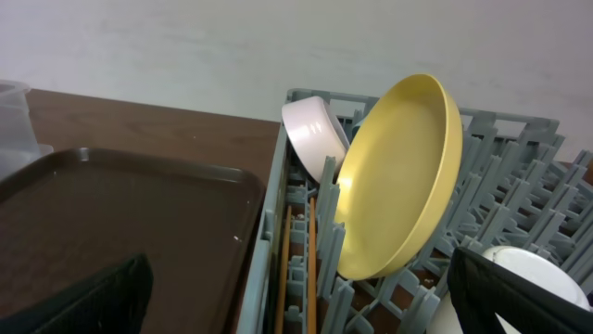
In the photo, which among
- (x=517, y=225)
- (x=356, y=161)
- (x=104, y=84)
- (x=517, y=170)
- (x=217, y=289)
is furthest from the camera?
(x=104, y=84)

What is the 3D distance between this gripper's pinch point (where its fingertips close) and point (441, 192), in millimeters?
123

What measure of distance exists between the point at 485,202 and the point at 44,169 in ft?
1.942

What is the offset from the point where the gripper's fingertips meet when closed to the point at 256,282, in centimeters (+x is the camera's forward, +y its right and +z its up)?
(7.7, -2.1, -3.2)

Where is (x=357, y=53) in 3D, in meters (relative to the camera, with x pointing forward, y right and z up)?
(0.534, 0.113, 0.200)

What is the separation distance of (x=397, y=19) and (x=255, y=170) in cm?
34.8

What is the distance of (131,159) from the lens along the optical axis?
0.427 metres

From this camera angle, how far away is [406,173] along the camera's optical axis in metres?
0.267

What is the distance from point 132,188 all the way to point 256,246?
10.21 inches

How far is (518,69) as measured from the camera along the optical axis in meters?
0.528

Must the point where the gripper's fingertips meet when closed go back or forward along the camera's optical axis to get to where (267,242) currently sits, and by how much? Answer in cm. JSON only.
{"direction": "forward", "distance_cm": 10.4}

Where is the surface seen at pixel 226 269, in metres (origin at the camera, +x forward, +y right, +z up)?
(0.292, -0.065, -0.101)

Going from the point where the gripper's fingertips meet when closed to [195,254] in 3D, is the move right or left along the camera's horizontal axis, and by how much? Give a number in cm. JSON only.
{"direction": "left", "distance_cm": 9.9}

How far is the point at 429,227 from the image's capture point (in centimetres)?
18.2

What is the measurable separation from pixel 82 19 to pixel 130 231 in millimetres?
459

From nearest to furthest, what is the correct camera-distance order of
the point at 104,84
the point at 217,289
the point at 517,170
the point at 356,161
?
the point at 217,289, the point at 356,161, the point at 517,170, the point at 104,84

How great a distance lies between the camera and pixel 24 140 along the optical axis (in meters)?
0.383

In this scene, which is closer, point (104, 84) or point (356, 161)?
point (356, 161)

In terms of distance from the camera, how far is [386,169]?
0.298 m

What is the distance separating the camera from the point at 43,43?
0.575m

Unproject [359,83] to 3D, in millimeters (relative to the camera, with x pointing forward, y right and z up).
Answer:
(559, 121, 152)

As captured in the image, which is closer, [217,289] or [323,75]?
[217,289]

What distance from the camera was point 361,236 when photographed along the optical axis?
29.7 cm

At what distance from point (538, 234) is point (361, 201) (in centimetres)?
17.6

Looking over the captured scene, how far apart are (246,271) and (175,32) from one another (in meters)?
0.455

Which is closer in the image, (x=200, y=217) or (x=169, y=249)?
(x=169, y=249)

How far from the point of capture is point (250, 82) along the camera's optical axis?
0.571 metres
